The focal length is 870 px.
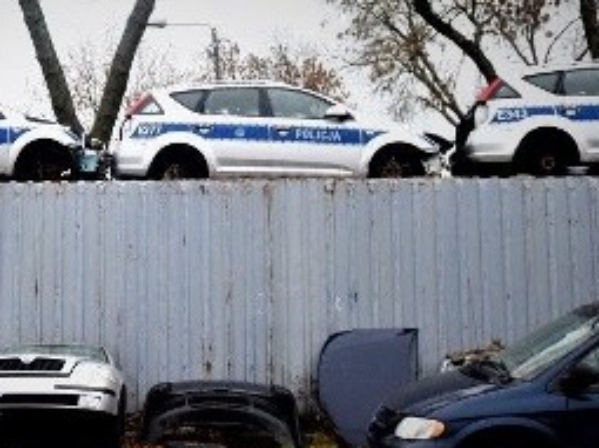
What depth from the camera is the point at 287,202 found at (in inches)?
431

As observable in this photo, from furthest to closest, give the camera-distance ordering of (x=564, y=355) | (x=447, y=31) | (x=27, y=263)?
(x=447, y=31) > (x=27, y=263) > (x=564, y=355)

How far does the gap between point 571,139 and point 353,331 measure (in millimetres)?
3865

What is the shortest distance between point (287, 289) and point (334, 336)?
37.2 inches

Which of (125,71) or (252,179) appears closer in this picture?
(252,179)

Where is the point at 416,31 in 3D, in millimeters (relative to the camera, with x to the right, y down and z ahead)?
(3297, -5597, 26390)

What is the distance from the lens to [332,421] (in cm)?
958

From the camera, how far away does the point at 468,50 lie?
2309cm

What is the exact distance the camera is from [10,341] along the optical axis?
10376 mm

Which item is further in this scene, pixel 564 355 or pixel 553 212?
pixel 553 212

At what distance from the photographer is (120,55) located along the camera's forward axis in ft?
61.0

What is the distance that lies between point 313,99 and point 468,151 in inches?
81.5

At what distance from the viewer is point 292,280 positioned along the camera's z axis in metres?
10.8

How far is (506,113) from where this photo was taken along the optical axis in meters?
11.6

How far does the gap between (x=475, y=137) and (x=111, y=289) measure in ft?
16.4

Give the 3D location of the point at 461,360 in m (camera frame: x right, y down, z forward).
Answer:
(1.69, 1.46, 9.89)

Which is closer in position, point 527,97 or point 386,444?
point 386,444

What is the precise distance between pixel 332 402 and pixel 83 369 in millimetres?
2761

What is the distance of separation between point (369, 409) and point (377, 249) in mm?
2179

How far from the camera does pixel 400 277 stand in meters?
11.0

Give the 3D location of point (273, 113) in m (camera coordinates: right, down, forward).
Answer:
(-0.35, -1.43, 11.43)

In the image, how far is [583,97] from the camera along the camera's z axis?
11.7m

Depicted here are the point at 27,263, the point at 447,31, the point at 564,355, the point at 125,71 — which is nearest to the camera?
the point at 564,355
